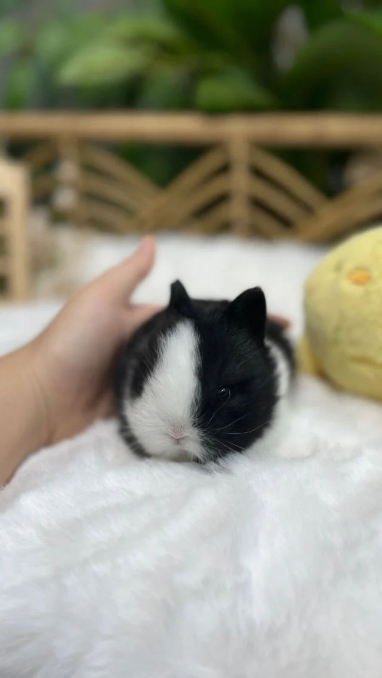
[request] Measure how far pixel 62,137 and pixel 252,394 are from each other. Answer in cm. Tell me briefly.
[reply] About 54.9 cm apart.
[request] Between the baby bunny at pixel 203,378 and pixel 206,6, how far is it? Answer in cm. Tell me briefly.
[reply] About 54.1 cm, straight-line.
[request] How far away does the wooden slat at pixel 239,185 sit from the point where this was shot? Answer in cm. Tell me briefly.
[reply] It's roughly 81.1 cm from the lens.
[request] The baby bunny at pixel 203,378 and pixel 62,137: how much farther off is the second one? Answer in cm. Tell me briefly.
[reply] About 48.8 cm.
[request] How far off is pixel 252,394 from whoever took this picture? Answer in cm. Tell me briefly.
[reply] I'd say 40.3 cm.
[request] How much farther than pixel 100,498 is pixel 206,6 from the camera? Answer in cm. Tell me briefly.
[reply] Just about 41.8 cm.
